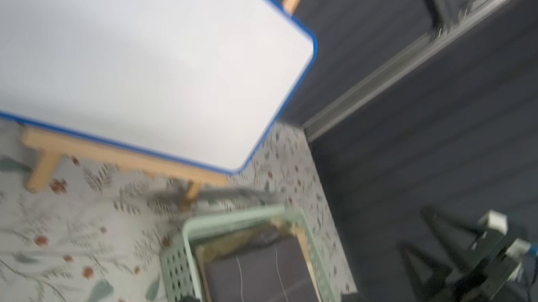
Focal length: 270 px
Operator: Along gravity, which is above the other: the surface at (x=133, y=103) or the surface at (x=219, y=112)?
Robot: The surface at (x=219, y=112)
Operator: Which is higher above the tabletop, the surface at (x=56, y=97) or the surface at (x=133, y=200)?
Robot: The surface at (x=56, y=97)
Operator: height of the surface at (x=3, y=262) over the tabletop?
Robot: About 0.0 inches
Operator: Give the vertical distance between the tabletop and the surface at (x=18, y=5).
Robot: About 6.6 inches
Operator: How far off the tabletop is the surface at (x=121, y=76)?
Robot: About 5.9 inches
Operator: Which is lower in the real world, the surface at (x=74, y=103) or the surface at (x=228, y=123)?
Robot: The surface at (x=74, y=103)
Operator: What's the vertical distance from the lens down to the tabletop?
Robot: About 14.1 inches
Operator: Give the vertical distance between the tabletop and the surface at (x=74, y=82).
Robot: About 5.1 inches
